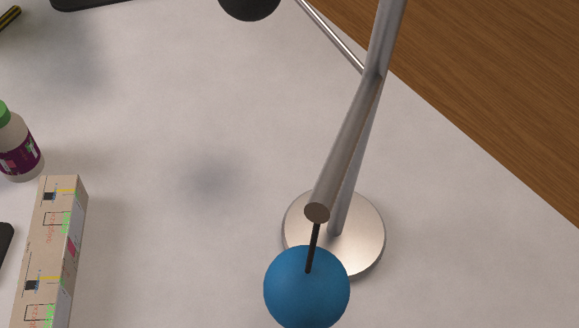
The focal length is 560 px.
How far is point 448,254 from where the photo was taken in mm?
592

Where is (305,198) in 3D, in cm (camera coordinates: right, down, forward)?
(1.7, 3.7, 60.4)

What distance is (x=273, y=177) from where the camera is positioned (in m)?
0.634

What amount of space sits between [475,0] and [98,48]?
54.29 inches

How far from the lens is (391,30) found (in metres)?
0.348

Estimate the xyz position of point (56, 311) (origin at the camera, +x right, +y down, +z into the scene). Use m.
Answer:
(-0.205, 0.129, 0.493)

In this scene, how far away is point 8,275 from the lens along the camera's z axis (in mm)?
552

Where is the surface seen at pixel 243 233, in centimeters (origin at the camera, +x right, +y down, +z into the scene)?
(-4.8, 7.4, 59.2)

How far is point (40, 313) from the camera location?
48.8cm

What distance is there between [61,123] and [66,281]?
21.6 centimetres

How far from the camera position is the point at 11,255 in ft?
1.851

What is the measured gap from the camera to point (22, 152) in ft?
1.899

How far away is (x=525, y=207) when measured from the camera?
2.064 feet

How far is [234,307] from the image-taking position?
547 millimetres

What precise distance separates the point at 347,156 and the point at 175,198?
35.0cm
